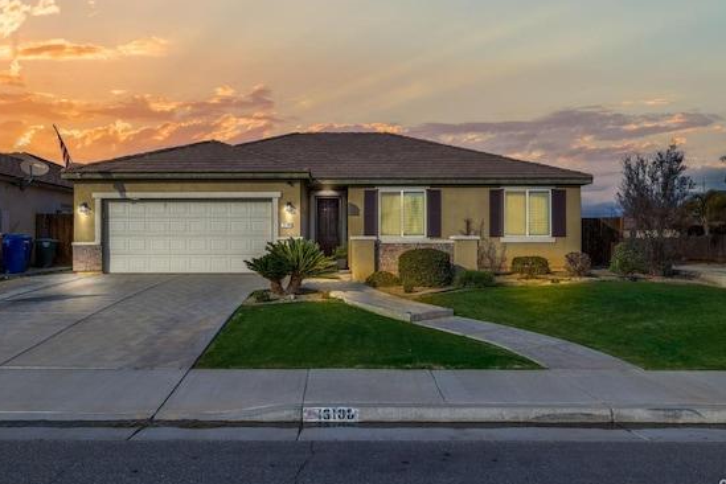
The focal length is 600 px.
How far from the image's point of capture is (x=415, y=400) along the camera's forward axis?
6861mm

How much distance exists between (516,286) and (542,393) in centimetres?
931

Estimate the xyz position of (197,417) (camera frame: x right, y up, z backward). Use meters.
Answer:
(-1.79, -1.90, -6.44)

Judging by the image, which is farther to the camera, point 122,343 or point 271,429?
point 122,343

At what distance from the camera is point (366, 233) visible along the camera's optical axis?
19.3 m

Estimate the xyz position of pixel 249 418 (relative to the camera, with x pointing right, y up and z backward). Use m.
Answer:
(-1.23, -1.91, -6.43)

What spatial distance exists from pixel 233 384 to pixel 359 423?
1943mm

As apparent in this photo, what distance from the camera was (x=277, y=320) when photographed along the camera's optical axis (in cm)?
1108

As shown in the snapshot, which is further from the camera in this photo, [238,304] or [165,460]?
[238,304]

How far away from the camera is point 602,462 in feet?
17.5

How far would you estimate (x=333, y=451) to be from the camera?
550cm

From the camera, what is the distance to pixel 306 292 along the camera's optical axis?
47.7 ft

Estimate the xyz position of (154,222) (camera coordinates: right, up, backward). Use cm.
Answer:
(-657, 60, -1857)

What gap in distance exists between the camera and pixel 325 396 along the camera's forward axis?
695 cm

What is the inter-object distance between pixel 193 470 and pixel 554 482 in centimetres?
298

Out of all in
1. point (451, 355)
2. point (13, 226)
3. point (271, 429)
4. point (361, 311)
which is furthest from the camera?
point (13, 226)

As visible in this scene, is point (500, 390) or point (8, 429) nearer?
point (8, 429)

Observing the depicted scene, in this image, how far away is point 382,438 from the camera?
5.94 metres

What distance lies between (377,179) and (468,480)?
15.0 metres

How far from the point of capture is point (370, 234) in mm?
19261

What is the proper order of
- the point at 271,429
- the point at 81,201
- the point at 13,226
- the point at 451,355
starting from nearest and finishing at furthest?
the point at 271,429 → the point at 451,355 → the point at 81,201 → the point at 13,226

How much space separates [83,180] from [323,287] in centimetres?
876

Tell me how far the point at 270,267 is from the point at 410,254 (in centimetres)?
444
